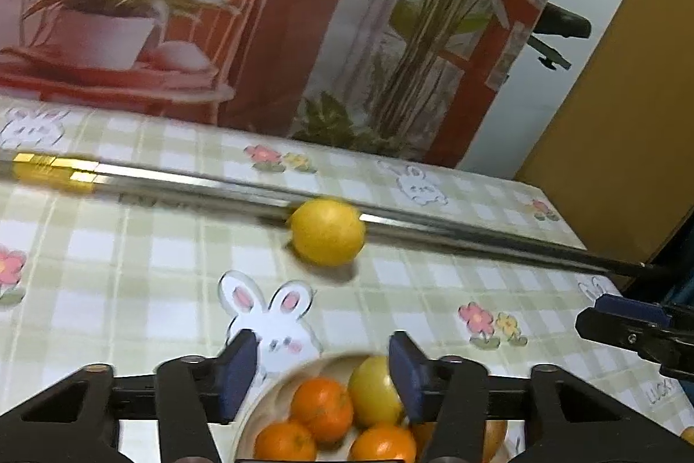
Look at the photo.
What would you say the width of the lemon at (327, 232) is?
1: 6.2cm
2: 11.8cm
1

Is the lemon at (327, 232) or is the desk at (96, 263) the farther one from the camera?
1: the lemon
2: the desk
1

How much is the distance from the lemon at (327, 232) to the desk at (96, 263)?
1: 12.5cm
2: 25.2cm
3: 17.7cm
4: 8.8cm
3

